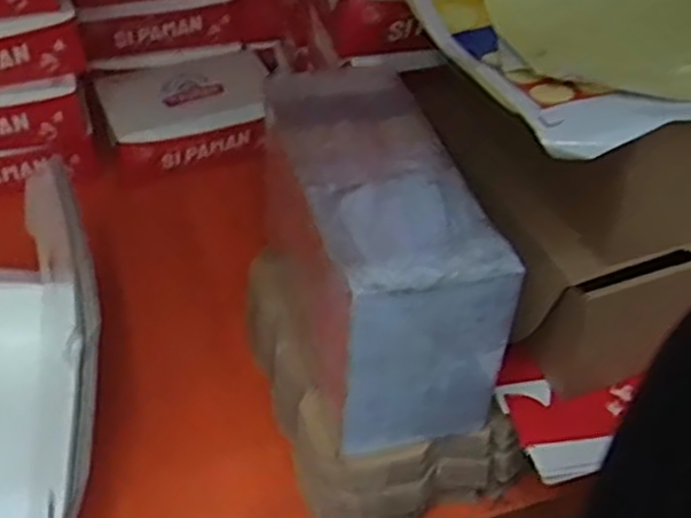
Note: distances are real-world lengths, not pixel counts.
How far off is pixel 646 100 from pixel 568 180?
0.357 ft

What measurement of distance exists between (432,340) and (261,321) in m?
0.23

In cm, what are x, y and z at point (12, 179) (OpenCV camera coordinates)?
(-31.8, -7.6, 83.0)

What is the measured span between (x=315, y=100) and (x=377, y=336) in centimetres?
21.8

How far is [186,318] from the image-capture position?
2.374ft

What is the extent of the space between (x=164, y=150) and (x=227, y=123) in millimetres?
68

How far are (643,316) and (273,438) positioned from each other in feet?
0.94

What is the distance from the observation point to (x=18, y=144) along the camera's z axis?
0.80 m

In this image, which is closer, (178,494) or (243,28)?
(178,494)

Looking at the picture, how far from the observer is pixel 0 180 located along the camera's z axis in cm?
82.8

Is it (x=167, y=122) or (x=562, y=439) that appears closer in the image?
(x=562, y=439)

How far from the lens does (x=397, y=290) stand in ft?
1.57

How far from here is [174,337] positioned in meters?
0.70

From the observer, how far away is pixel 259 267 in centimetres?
72.9

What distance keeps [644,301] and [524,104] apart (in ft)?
0.56

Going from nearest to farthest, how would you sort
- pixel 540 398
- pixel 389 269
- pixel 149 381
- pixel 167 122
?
pixel 389 269
pixel 540 398
pixel 149 381
pixel 167 122

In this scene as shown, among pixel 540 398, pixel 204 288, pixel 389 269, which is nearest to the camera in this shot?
pixel 389 269

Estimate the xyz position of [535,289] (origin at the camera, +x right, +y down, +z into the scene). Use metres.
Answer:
(0.127, 0.020, 0.565)

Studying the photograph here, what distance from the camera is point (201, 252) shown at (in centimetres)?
76.9

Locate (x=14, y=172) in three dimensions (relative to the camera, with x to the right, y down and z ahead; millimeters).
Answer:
(-314, -82, 825)

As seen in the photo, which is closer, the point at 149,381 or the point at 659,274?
the point at 659,274

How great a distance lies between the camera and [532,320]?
56.5 centimetres

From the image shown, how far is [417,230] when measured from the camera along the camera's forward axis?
1.665ft
